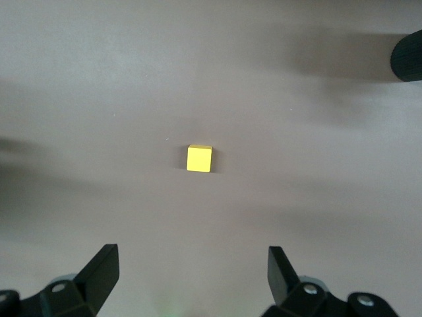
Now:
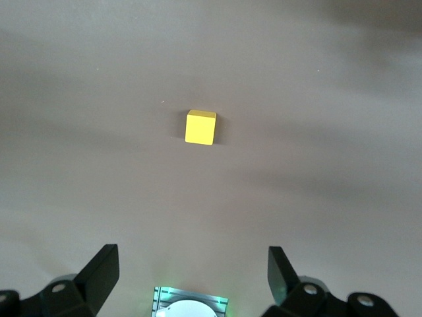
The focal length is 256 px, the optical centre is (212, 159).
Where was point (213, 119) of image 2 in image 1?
[209, 150]
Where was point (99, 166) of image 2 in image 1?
[110, 197]
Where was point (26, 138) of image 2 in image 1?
[48, 174]
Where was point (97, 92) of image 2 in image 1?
[112, 133]
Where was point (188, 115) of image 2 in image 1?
[189, 148]
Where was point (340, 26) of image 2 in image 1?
[303, 77]
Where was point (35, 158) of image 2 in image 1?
[54, 193]
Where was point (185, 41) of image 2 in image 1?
[185, 91]
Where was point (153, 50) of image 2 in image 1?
[160, 99]
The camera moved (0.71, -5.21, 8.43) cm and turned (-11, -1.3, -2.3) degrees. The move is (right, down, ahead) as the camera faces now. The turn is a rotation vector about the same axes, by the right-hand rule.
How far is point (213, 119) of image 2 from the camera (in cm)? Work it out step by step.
Match in image 1: (209, 150)
Lens distortion: small
With the camera's turn undone = (209, 150) rotated by (11, 1.3, 2.3) degrees = (216, 100)
Disparity in y = 100 − 119 = -19 px
Pixels from centre = 100 − 159 = -59 px
Depth = (focal length × move down − pixels from centre × move ahead) ÷ disparity = (256 × (-5.21) − (-59) × 8.43) ÷ (-19) = (-1333.76 − (-497.37)) ÷ (-19) = -836.39 ÷ (-19) = 44.0 cm
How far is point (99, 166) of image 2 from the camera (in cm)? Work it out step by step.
Match in image 1: (110, 197)
Lens distortion: small
With the camera's turn undone = (110, 197) rotated by (11, 1.3, 2.3) degrees = (117, 144)
Disparity in y = 144 − 166 = -22 px
Pixels from centre = 144 − 159 = -15 px
Depth = (focal length × move down − pixels from centre × move ahead) ÷ disparity = (256 × (-5.21) − (-15) × 8.43) ÷ (-22) = (-1333.76 − (-126.45)) ÷ (-22) = -1207.31 ÷ (-22) = 54.9 cm
